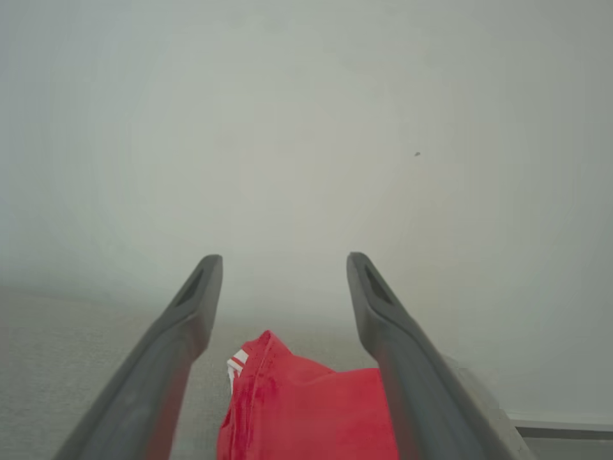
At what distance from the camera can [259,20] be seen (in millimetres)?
348

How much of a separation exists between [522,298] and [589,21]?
36.8 cm

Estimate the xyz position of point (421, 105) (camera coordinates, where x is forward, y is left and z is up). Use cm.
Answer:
(38.4, -13.6, 14.8)

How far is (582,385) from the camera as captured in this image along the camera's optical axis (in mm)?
562

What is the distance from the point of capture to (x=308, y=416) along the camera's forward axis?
216mm

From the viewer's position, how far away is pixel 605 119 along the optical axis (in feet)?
1.295

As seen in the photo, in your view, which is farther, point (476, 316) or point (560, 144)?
point (476, 316)

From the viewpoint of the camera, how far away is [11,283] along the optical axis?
449 mm

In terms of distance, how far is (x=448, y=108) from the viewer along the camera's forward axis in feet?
1.270

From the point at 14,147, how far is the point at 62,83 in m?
0.111

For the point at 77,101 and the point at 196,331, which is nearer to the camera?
the point at 196,331

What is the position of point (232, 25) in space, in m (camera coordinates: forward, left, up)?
(0.348, 0.081, 0.222)

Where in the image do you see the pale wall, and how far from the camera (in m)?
(295, 128), 0.388 m

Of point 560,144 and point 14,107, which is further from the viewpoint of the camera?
point 560,144

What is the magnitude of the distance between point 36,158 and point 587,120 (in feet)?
2.295

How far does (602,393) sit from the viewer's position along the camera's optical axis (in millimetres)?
581

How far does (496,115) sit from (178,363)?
448 mm

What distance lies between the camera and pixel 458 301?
485mm
